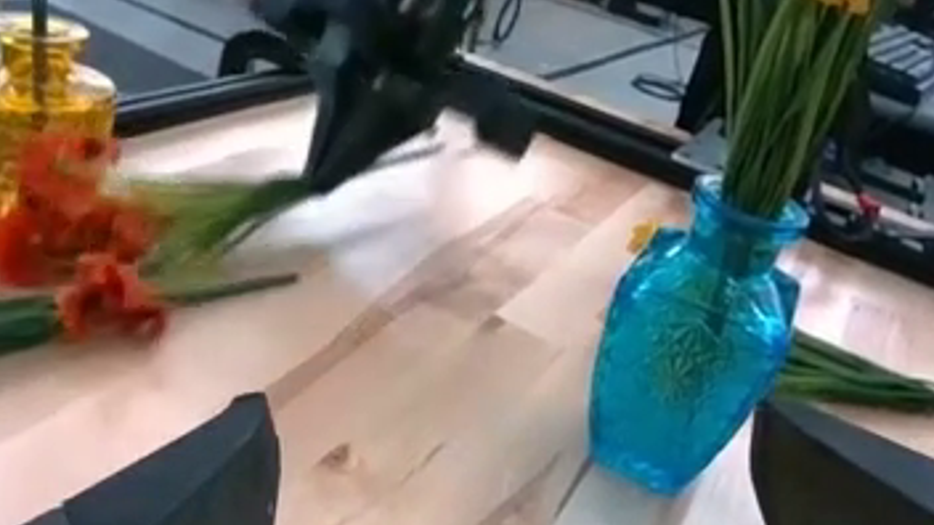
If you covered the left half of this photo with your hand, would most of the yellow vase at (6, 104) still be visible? no
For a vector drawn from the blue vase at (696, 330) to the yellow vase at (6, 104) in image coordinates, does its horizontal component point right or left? left
